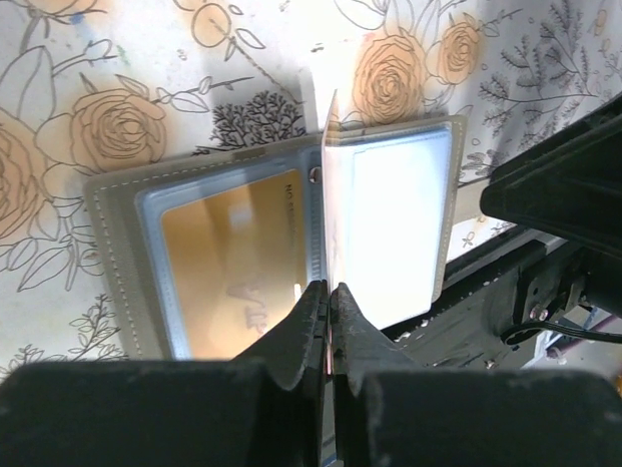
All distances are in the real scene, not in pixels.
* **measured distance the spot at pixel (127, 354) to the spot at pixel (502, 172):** 200 mm.
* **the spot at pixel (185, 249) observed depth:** 148 mm.
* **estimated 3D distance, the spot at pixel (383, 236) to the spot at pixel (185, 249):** 90 mm.
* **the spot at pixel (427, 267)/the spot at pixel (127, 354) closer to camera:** The spot at pixel (127, 354).
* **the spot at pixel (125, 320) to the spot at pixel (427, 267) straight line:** 144 mm.
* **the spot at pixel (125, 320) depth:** 154 mm.
